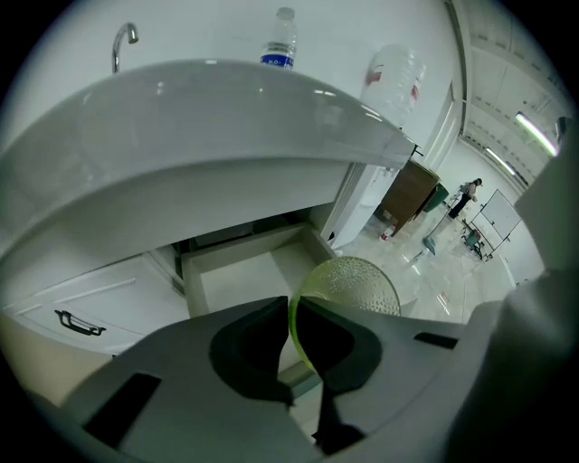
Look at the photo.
Operator: which of the point at (336, 278) and the open white drawer located at (242, 271) does the camera see from farther away
Robot: The open white drawer located at (242, 271) is farther.
Operator: What is the distance between the camera and the point at (231, 288)? Give it in millimeters. No need to be exact.
Robot: Depth: 221 mm.
Operator: What distance separates the point at (286, 203) from the camera? Give it in millimeters. No need to be exact.
Robot: About 187 mm from the camera.
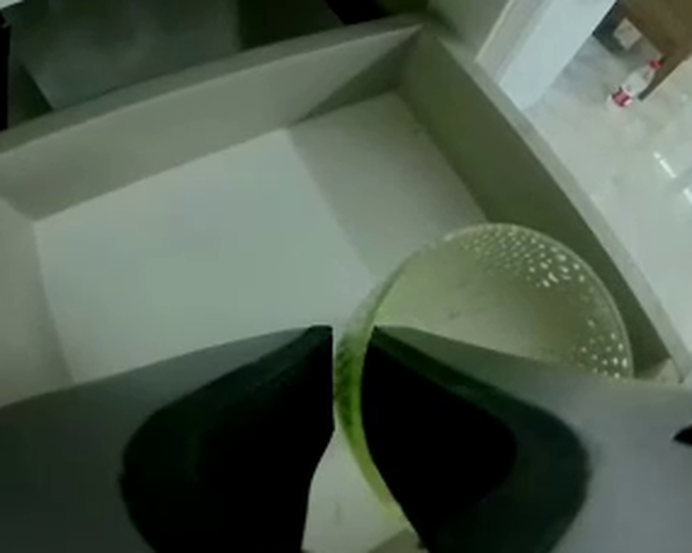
Operator: What is the distance between the camera and the drawer located at (183, 238)? Give it in millimeters. No need to be exact.
Robot: Depth: 170 mm.
Operator: What distance separates the point at (678, 139) from the camera? Give it in millimeters. No need to be exact.
Robot: About 1081 mm from the camera.
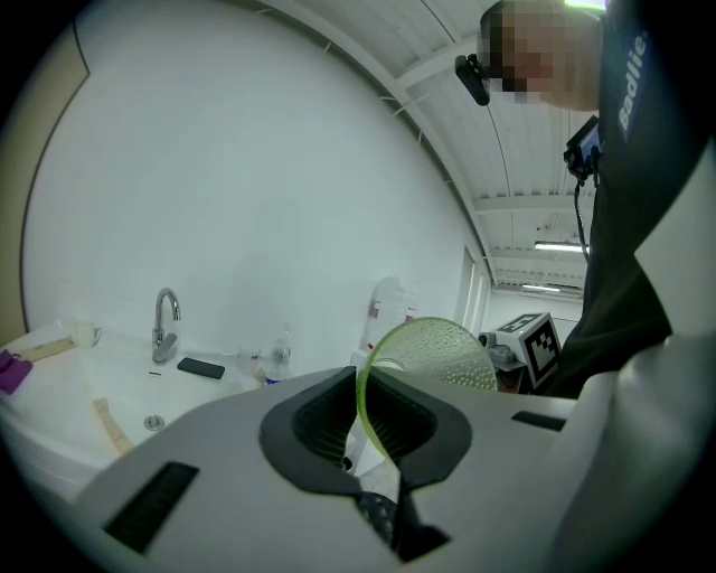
Operator: What is the distance between the camera and the point at (453, 196)? Give it in millimeters. No need to be exact.
Robot: Depth: 2015 mm.
Operator: What distance separates the point at (490, 238) from the camera? Give it in millimeters. No need to be exact.
Robot: About 2928 mm from the camera.
